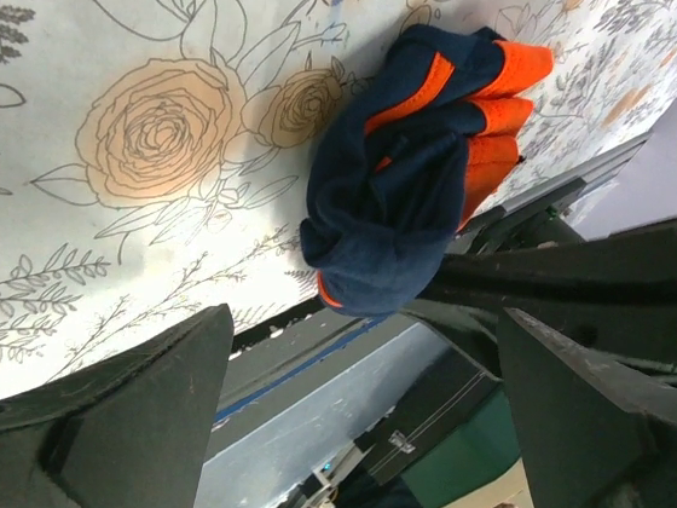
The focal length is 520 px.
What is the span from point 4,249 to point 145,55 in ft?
0.169

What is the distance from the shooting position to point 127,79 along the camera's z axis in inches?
4.08

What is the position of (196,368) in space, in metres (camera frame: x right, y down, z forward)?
(-0.032, 0.026, 0.118)

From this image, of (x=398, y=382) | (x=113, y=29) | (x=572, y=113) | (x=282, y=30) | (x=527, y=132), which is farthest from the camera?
(x=398, y=382)

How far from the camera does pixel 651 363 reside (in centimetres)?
16.0

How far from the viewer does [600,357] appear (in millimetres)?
102

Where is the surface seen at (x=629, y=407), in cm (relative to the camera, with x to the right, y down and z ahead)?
(4.4, 2.3, 7.5)

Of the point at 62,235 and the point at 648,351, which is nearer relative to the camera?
the point at 62,235

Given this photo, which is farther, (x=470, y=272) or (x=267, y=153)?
(x=470, y=272)

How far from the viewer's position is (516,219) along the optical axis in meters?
0.410

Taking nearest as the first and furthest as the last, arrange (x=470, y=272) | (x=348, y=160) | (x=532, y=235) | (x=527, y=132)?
(x=348, y=160), (x=470, y=272), (x=527, y=132), (x=532, y=235)

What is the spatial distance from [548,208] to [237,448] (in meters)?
0.317

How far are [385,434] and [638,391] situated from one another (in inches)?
33.68

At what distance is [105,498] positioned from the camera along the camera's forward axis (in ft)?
0.262

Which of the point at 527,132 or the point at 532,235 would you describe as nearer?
the point at 527,132

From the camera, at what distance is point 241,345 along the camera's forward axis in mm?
241

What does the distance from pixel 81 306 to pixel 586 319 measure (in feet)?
0.521

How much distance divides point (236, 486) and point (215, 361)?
1.160ft

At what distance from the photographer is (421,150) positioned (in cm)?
15.1

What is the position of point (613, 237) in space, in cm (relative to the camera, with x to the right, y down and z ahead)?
(10.0, -0.6, 18.2)

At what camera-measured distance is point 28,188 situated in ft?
0.349

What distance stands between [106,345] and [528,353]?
126 millimetres

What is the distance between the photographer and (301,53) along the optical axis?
0.129 m
